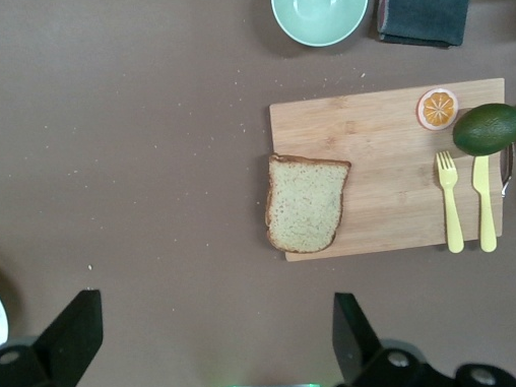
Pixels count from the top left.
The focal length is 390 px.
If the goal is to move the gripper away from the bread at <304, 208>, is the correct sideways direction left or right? left
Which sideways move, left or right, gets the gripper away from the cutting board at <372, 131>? left
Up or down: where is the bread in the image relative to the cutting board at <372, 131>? down
